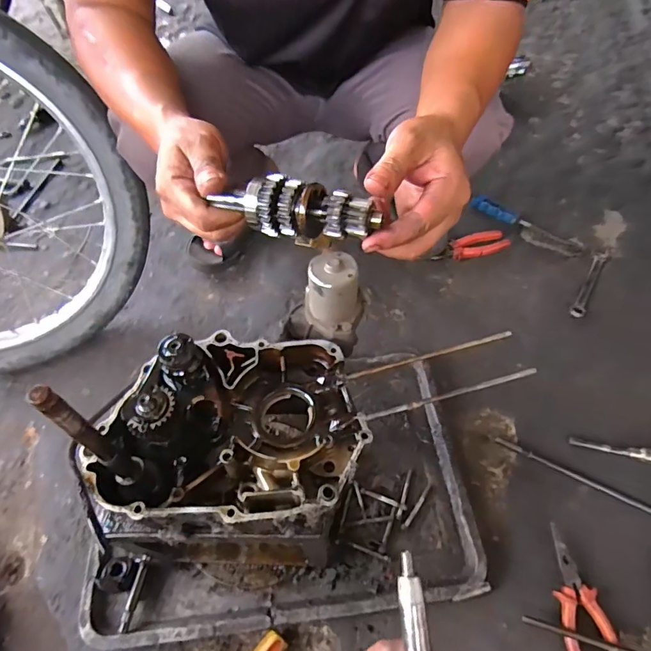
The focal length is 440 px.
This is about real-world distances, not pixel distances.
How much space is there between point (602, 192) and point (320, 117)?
63.4 centimetres

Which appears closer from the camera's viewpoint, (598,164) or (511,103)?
(598,164)

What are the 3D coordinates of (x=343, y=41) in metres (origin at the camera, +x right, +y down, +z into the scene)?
(0.022, -0.357, 0.551)

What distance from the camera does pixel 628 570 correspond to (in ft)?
1.80

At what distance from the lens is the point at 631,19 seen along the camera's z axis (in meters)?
1.35

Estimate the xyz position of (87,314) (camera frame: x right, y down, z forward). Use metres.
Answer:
(-0.400, -0.019, 0.738)

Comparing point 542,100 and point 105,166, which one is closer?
point 105,166

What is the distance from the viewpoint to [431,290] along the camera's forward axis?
32.15 inches

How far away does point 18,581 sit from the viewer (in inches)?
23.06

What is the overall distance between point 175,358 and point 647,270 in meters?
0.84

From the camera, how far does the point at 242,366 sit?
0.43 m

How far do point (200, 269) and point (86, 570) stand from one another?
0.53m

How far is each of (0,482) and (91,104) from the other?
0.56m

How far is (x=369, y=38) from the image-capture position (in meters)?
0.57

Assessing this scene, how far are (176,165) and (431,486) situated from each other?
50.9cm

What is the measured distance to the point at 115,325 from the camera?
795 millimetres

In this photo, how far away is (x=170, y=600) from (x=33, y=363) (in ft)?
1.50

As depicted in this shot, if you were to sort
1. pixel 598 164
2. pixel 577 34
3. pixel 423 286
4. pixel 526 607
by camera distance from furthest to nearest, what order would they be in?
pixel 577 34, pixel 598 164, pixel 423 286, pixel 526 607

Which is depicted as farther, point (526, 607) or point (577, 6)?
point (577, 6)

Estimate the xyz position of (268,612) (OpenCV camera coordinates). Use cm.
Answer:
(-6.9, 34.5, 52.7)

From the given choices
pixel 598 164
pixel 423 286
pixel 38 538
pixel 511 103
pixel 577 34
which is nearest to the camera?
pixel 38 538

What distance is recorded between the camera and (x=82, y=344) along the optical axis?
768 mm

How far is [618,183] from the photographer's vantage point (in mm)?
953
